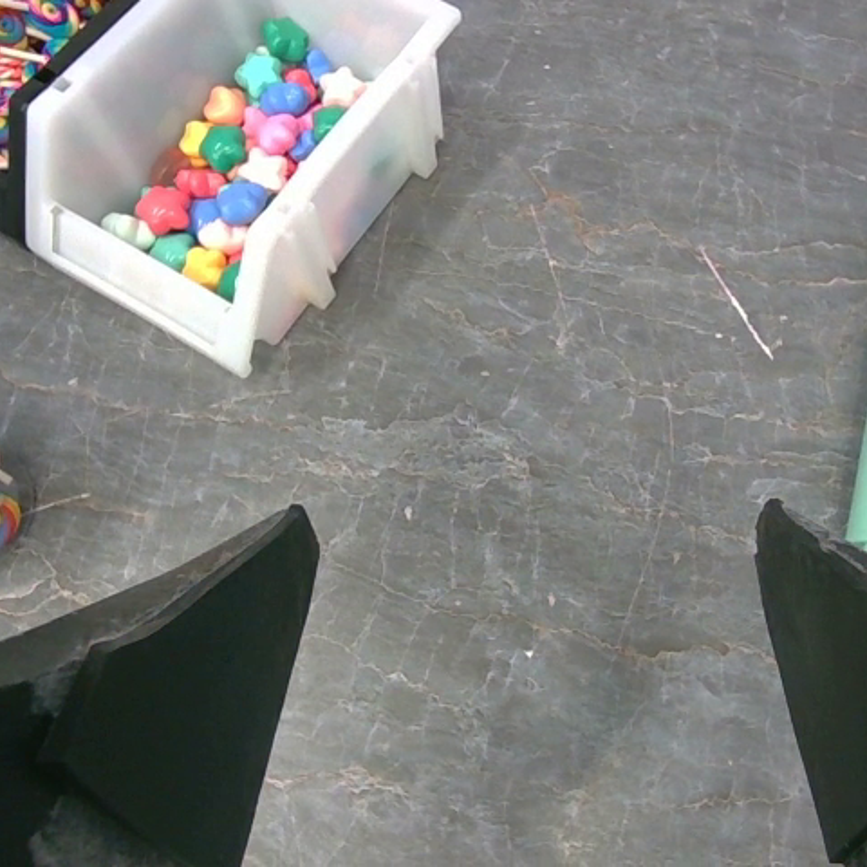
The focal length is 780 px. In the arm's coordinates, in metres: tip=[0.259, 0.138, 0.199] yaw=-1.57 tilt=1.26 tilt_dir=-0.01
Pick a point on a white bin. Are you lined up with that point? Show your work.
White bin: at (340, 190)
Where the gripper would land if lowered vertically: (518, 643)
Error right in the image ≈ -0.081 m
Error up in the image ≈ 0.181 m
Image right, in the arm's axes = (cos(yaw), sin(yaw)) = (cos(-1.57), sin(-1.57)) = (0.001, -1.000)
Image up, in the arm's axes = (-sin(yaw), cos(yaw)) = (1.000, 0.001)
Move = error right * image right + error up * image up = -0.081 * (0.001, -1.000) + 0.181 * (1.000, 0.001) = (0.181, 0.081) m
Target = tip + move = (0.259, 0.138) + (0.181, 0.081) = (0.440, 0.219) m
Distance to move = sqrt(0.181^2 + 0.081^2) = 0.198 m
Lined up (within 0.02 m)? 0.198 >= 0.02, so no
